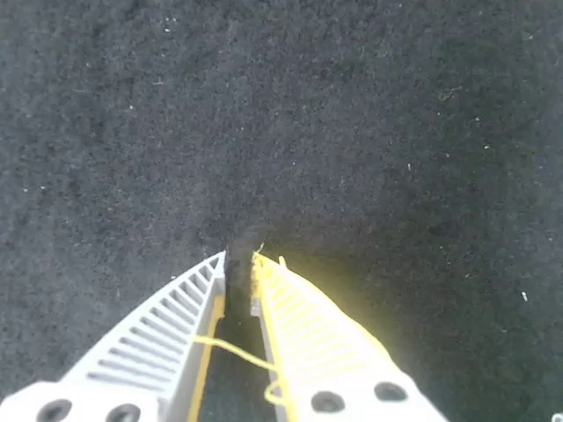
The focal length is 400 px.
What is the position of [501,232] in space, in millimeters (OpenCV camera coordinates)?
(77, 9, 135)

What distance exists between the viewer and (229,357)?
0.433ft

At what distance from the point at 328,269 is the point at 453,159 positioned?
5.7 centimetres

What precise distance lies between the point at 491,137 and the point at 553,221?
0.118 feet

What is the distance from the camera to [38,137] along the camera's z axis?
0.14 meters

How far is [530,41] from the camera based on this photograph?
0.457ft

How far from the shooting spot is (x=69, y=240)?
13.4 cm

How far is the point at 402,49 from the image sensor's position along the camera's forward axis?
13.9 centimetres

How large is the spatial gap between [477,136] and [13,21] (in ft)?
0.53

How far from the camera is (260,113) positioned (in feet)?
0.45

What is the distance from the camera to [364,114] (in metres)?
0.14

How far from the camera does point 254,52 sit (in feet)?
0.45

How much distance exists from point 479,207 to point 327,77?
68mm

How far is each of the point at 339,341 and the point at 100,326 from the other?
8.5 centimetres

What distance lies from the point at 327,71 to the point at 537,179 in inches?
3.17

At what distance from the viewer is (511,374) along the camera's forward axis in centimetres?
13.2

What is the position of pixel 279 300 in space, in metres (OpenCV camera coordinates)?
(0.002, 0.025, 0.106)

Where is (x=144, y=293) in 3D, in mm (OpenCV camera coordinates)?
(-42, 29, 133)
